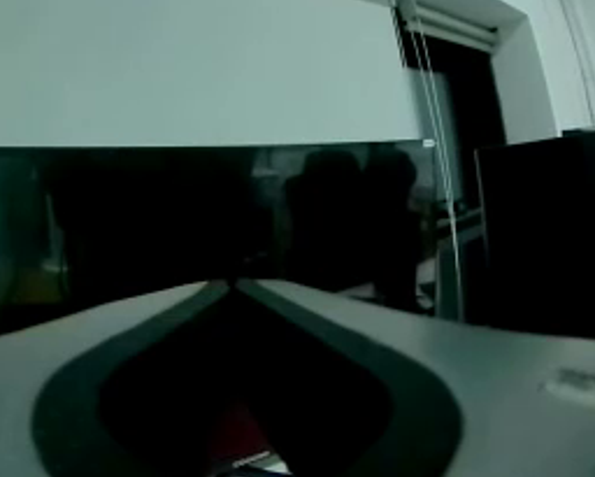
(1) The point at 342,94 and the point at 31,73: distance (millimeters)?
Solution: around 703 mm
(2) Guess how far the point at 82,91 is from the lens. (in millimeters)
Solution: around 489 mm
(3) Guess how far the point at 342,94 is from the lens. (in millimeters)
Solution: around 835 mm
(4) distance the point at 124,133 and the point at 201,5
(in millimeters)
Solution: around 327 mm
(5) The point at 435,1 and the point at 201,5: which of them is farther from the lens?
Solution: the point at 435,1
